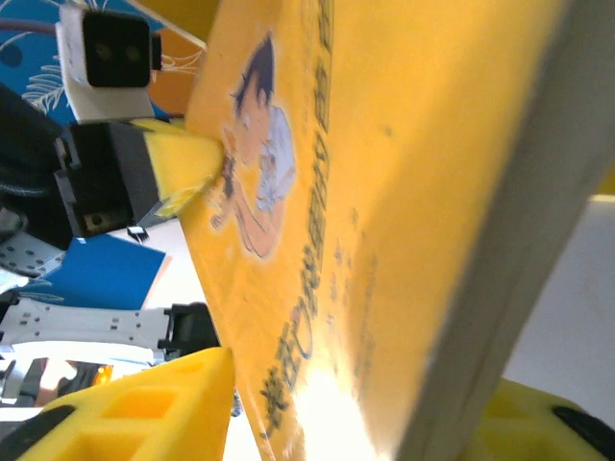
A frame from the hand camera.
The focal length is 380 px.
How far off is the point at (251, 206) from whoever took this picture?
0.145 m

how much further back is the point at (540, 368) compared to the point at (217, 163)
0.074 m

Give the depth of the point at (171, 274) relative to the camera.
0.822 m

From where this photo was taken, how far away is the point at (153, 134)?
0.184 m

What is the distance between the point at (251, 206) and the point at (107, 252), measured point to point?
0.722 m

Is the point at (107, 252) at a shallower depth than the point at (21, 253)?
nope

